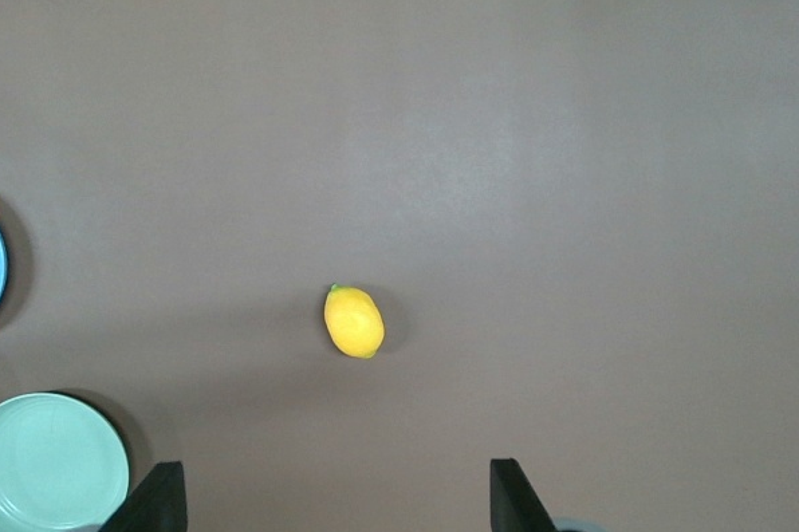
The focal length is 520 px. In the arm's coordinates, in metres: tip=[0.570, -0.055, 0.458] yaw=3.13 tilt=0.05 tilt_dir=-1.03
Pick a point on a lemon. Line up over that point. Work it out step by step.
Lemon: pixel (353, 319)
Going straight down, the gripper lands at: (369, 302)
Gap right in the picture: about -0.018 m
Gap up in the picture: about -0.017 m
Picture right, in the arm's axes = (cos(yaw), sin(yaw)) = (cos(3.13), sin(3.13)) = (-1.000, 0.012)
Picture up, in the arm's axes = (-sin(yaw), cos(yaw)) = (-0.012, -1.000)
Move = gap right * picture right + gap up * picture up = -0.018 * (-1.000, 0.012) + (-0.017) * (-0.012, -1.000) = (0.018, 0.017) m
Goal = tip + move = (0.570, -0.055) + (0.018, 0.017) = (0.588, -0.038) m
Length of the move = sqrt(0.018^2 + 0.017^2) = 0.025 m
Already lined up (within 0.02 m)? 0.025 >= 0.02, so no
